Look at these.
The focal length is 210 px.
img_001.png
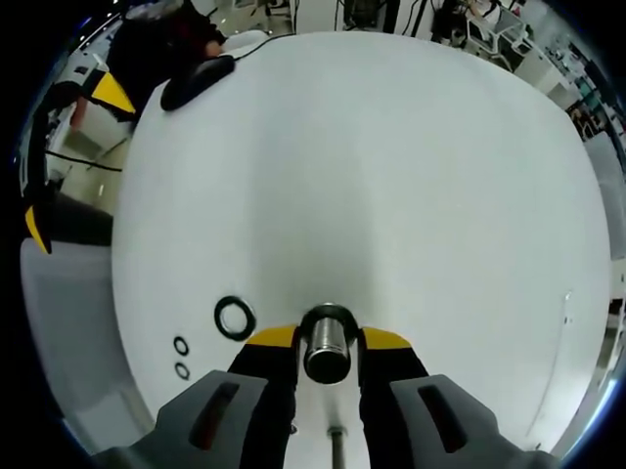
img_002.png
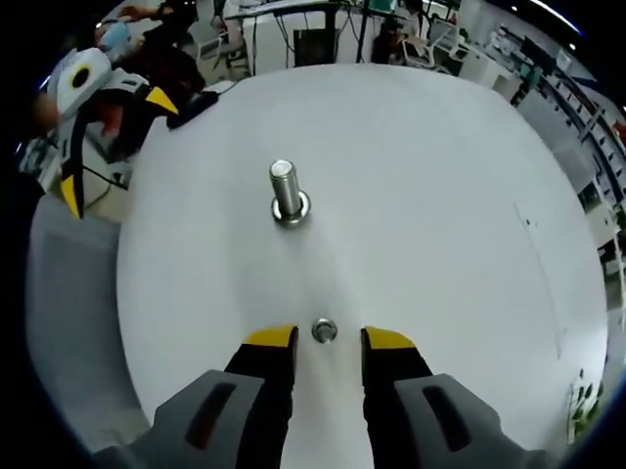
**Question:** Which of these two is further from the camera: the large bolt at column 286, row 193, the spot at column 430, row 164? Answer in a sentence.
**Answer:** That's the spot at column 430, row 164.

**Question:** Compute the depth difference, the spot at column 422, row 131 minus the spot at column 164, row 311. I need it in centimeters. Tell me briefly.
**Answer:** by 10.1 cm

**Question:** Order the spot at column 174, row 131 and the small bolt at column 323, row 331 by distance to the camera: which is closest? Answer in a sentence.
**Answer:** The small bolt at column 323, row 331 is in front.

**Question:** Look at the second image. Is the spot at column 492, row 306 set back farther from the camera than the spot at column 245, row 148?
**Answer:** Nope

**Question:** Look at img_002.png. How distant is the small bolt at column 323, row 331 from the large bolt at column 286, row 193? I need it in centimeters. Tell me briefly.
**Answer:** Just about 11.2 cm.

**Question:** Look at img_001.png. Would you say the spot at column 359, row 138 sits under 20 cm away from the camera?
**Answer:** Yep

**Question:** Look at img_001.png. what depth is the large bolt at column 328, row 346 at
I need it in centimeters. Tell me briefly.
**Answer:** About 7.6 cm from the camera.

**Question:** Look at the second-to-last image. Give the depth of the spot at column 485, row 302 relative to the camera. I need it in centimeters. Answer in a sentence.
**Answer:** It's about 13.0 cm away.

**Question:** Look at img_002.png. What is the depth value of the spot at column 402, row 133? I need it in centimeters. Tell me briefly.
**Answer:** Roughly 25.3 cm.

